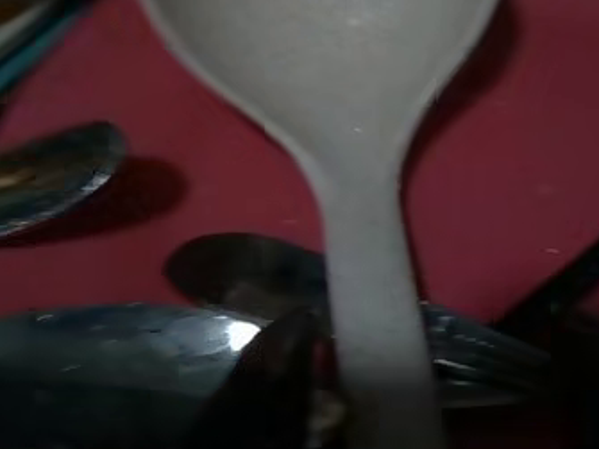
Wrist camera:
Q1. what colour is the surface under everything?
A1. It's a plain red or reddish-pink surface.

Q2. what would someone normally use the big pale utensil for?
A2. scooping or serving food

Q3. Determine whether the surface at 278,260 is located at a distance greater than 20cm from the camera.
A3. no

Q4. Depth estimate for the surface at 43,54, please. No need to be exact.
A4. Looks like 16cm.

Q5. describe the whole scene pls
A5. A pale, whitish spoon or ladle stands out in front, with its handle running down to the bottom edge. Several shiny metal utensils lie around and behind it on a reddish surface. The image is dim and a bit blurry, with dark shapes near the bottom.

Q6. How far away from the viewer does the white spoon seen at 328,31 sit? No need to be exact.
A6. Estimated at 14cm.

